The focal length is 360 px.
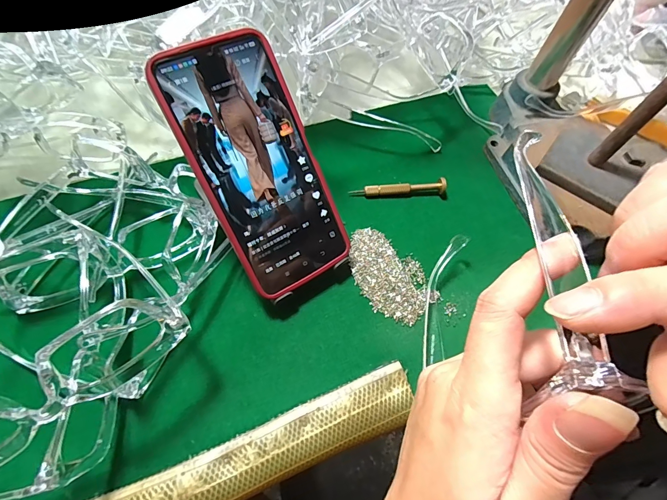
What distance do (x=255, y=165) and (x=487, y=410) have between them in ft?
0.64

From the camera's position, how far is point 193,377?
0.821ft

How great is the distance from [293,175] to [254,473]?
196 mm

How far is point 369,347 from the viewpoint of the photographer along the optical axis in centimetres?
26.8

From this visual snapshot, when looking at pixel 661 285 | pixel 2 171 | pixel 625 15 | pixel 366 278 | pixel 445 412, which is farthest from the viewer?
pixel 625 15

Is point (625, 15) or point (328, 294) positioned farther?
point (625, 15)

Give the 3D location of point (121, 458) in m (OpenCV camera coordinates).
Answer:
(-0.132, 0.130, 0.223)

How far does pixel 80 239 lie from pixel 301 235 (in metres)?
0.15

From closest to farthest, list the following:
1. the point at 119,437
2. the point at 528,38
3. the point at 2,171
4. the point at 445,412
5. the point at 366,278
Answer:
1. the point at 445,412
2. the point at 119,437
3. the point at 366,278
4. the point at 2,171
5. the point at 528,38

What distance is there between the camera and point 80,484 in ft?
0.70

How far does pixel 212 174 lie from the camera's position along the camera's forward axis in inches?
9.17

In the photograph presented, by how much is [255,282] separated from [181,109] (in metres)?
0.12

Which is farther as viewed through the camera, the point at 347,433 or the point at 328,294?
the point at 328,294

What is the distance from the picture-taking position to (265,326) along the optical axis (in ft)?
0.88

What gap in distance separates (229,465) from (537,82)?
0.41 metres

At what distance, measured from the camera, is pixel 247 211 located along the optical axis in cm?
24.5

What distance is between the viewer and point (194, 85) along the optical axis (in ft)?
0.73

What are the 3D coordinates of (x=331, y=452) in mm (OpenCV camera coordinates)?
(-1, 134, 237)

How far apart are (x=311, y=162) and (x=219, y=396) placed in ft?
0.58

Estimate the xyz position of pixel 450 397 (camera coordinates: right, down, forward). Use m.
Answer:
(0.044, 0.056, 0.136)

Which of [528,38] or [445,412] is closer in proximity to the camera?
[445,412]

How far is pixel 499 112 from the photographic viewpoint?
378mm

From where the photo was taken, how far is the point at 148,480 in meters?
0.22
